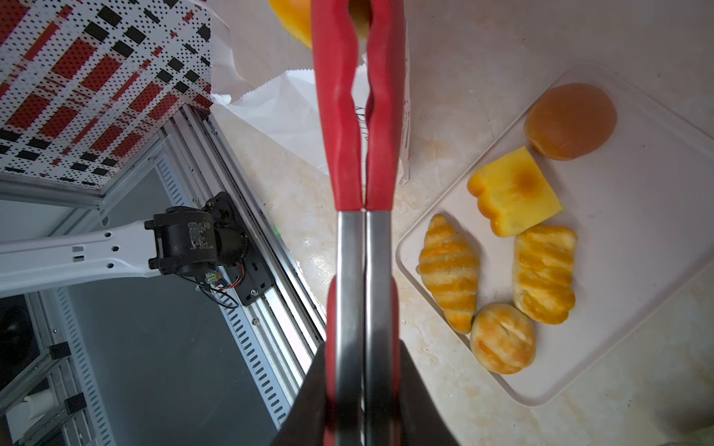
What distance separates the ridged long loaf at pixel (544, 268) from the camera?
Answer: 305 millimeters
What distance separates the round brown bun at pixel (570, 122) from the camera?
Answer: 310 millimeters
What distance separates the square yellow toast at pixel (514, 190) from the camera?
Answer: 314 millimeters
